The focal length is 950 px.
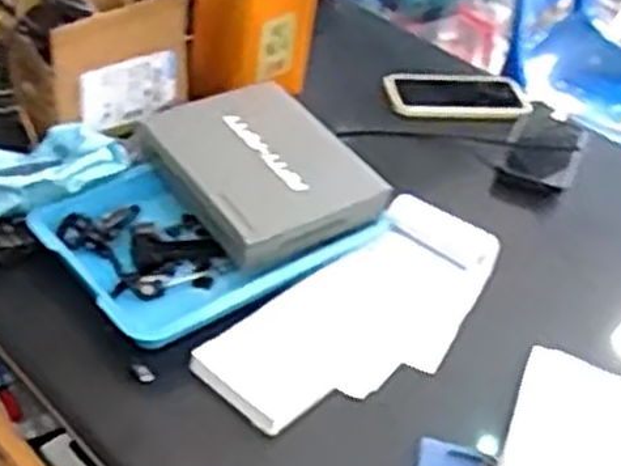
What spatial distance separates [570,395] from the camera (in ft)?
2.88

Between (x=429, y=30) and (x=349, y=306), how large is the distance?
6.766ft

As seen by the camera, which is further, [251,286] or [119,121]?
[119,121]

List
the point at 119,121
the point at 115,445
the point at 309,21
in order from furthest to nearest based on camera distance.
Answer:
the point at 309,21, the point at 119,121, the point at 115,445

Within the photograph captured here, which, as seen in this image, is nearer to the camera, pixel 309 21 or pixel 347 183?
pixel 347 183

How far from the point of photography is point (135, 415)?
0.86 metres

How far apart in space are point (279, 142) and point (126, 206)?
179 mm

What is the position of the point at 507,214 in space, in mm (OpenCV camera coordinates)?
(235, -22, 1203)

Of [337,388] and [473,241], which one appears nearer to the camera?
[337,388]

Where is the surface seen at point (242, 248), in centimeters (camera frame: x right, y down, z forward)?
(-6.6, 1.5, 91.1)

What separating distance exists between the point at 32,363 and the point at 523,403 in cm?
45.9

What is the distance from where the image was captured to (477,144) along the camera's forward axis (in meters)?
1.23

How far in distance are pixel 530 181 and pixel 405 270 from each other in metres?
0.29

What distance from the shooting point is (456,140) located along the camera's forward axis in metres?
1.25

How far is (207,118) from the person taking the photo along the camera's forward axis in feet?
3.44

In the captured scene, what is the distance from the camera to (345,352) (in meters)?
0.91

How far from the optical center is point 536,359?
914 millimetres

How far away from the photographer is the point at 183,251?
97.5 centimetres

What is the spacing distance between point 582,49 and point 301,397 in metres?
1.89

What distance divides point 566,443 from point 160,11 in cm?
64.2

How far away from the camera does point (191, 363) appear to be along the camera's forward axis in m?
0.87

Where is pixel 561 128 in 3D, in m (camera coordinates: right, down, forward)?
(0.304, -0.127, 1.236)

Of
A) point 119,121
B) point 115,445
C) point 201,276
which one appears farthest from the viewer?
point 119,121
